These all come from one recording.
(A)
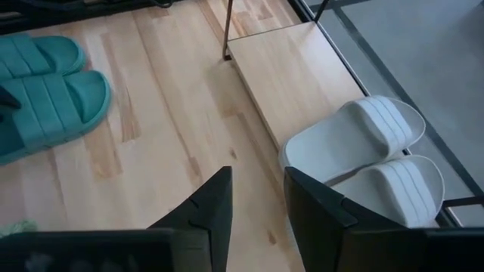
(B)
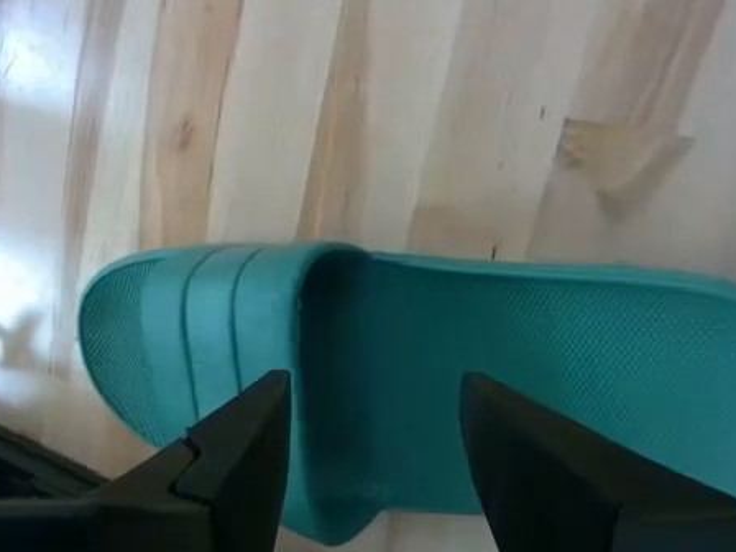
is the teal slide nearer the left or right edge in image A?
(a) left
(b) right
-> (a)
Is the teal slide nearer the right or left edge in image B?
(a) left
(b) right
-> (b)
